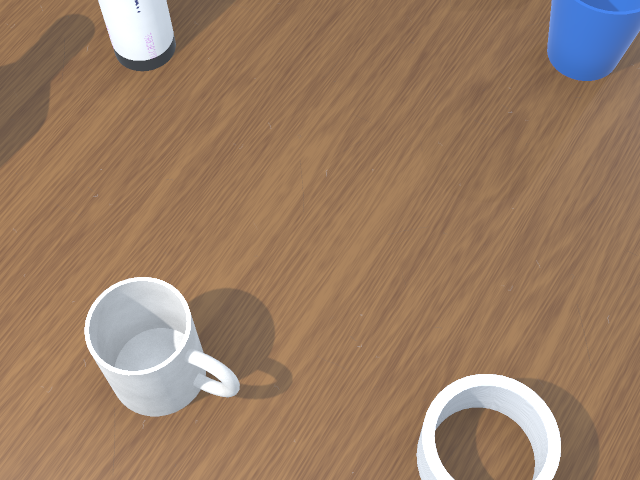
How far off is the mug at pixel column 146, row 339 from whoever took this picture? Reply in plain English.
The mug at pixel column 146, row 339 lies at roughly 724 mm from the camera.

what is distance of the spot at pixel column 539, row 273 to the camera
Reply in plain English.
The z-distance from the camera to the spot at pixel column 539, row 273 is 751 mm.

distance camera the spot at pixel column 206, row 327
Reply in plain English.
The picture puts the spot at pixel column 206, row 327 at a depth of 732 mm.

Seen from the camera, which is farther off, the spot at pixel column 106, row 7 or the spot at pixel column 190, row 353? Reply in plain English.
Of the spot at pixel column 106, row 7 and the spot at pixel column 190, row 353, the more distant from the viewpoint is the spot at pixel column 106, row 7.

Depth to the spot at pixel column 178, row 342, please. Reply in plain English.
The camera's distance to the spot at pixel column 178, row 342 comes out to 722 mm.

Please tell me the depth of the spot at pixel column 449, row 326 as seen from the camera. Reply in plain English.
From the viewpoint of this photo, the spot at pixel column 449, row 326 is 730 mm away.

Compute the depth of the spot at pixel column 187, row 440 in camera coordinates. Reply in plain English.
Measured from the camera, the spot at pixel column 187, row 440 is 691 mm away.

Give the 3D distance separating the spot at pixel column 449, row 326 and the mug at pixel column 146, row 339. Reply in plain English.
The actual distance between the spot at pixel column 449, row 326 and the mug at pixel column 146, row 339 is close to 232 mm.

